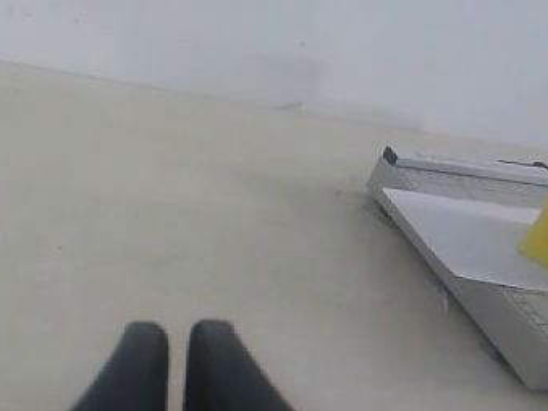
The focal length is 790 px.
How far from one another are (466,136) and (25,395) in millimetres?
618

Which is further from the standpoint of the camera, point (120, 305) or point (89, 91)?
point (89, 91)

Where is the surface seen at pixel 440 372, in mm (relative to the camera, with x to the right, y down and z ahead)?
(98, 99, 489)

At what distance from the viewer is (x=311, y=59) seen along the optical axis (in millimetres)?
752

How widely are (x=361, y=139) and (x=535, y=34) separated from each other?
20.1cm

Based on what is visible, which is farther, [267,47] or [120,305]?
[267,47]

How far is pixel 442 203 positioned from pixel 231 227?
0.167m

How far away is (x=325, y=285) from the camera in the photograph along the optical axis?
52.9 centimetres

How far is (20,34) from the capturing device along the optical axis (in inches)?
25.71

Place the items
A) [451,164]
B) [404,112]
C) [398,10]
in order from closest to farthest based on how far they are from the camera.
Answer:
1. [451,164]
2. [398,10]
3. [404,112]

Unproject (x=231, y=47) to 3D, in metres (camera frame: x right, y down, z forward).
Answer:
(-0.038, -0.143, 0.720)

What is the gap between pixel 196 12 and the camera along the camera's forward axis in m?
0.689

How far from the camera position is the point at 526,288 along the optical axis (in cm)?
54.2

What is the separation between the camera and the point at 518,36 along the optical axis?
0.805 meters

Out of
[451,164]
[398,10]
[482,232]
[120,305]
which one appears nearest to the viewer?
[120,305]

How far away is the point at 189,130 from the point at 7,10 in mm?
180

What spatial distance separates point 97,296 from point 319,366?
13.0cm

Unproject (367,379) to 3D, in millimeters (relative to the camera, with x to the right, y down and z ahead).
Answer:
(52, 98, 460)

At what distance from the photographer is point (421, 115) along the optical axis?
0.832 m

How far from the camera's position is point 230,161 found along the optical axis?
64.2cm

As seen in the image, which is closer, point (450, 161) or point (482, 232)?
point (482, 232)

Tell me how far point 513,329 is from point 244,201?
0.660 ft

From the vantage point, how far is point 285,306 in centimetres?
49.4
